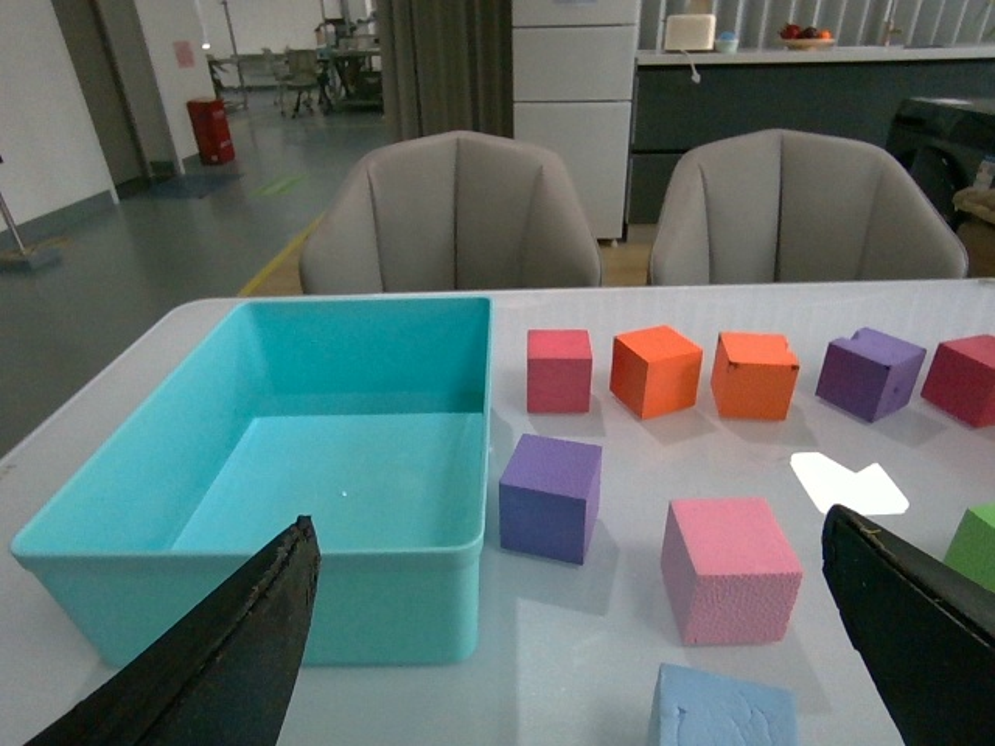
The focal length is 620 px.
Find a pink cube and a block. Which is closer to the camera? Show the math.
Pink cube: pixel (562, 361), depth: about 56.0 cm
Block: pixel (731, 566), depth: about 33.9 cm
Comparison: 33.9 < 56.0
Closer: block
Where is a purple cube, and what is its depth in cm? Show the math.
Position in the image: (868, 373)
Opposite edges: (825, 359), (912, 390)
Span in the image = sqrt((912 - 825)^2 + (390 - 359)^2) = 92 px
Actual span: about 8.1 cm
Distance from the camera = focal length * actual span / span in the image = 620 * 8.1 / 92 = 54.6 cm
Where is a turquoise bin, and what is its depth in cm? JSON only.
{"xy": [339, 412], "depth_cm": 59.7}
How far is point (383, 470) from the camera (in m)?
0.520
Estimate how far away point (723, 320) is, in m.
0.774
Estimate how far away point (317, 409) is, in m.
0.603
